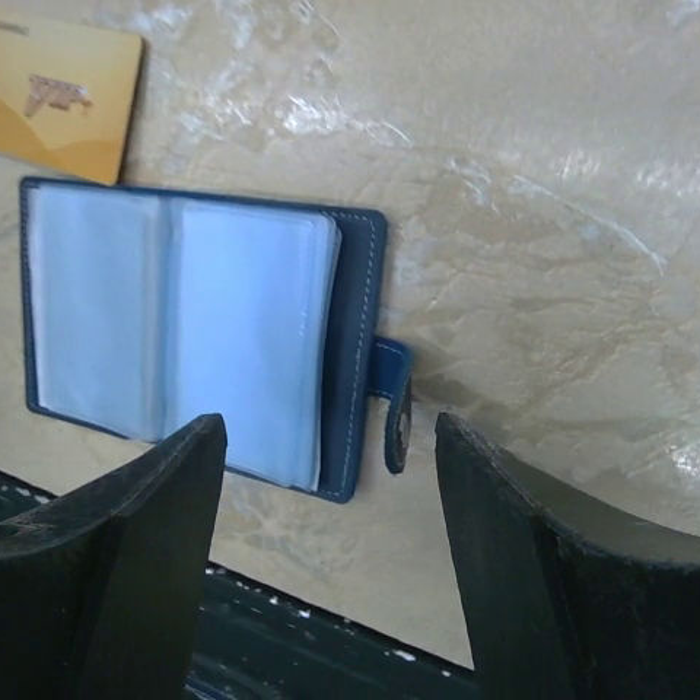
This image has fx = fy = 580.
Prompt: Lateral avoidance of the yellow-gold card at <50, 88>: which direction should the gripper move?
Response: right

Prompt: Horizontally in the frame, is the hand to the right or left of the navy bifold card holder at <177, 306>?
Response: right

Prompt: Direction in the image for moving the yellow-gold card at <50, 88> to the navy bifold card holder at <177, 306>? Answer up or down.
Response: down

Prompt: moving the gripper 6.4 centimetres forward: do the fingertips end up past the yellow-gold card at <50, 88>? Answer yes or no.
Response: No.

